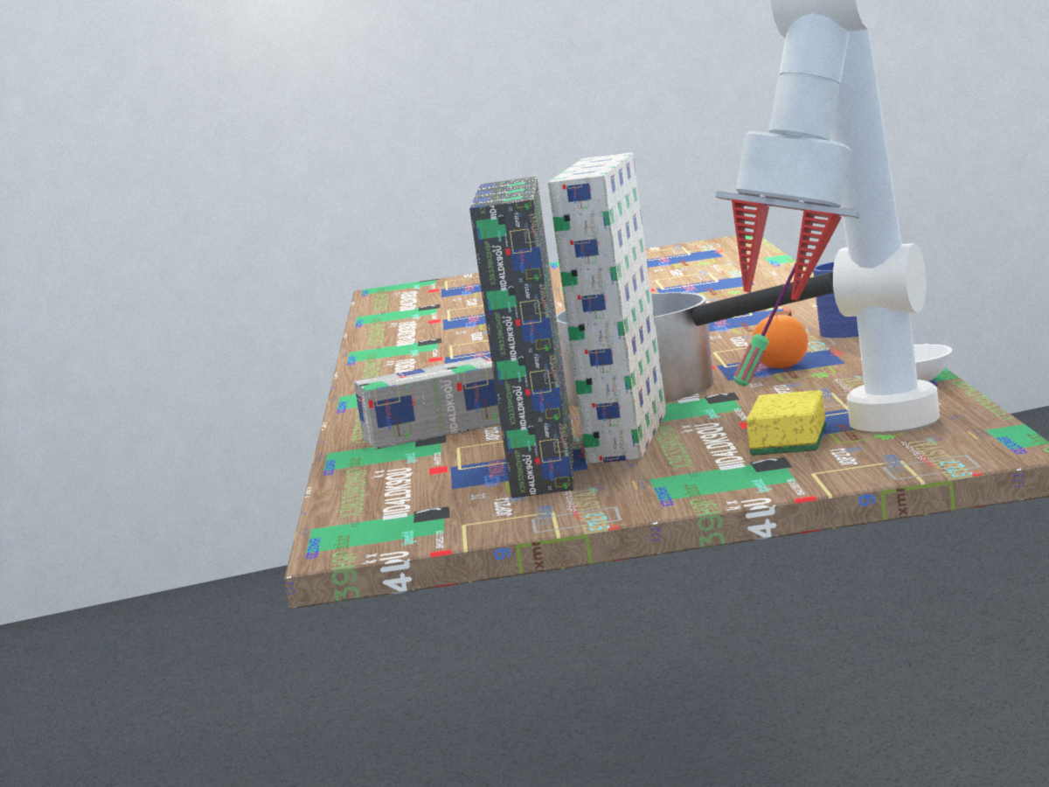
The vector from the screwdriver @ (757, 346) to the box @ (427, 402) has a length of 0.59 m.
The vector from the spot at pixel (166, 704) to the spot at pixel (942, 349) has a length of 2.54 m.
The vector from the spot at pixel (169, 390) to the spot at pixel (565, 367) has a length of 2.97 m.
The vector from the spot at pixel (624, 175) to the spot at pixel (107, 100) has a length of 3.14 m.
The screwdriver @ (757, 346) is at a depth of 1.66 m.
